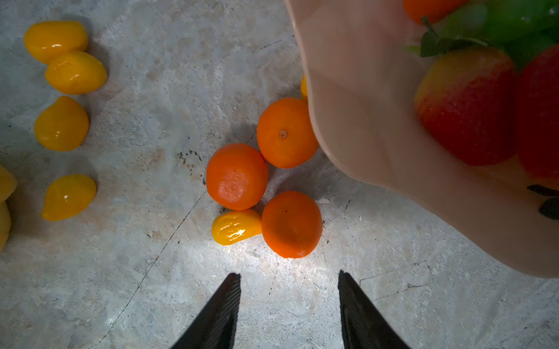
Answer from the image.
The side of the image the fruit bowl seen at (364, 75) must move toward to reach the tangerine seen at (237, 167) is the left.
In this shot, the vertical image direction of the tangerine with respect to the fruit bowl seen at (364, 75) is down.
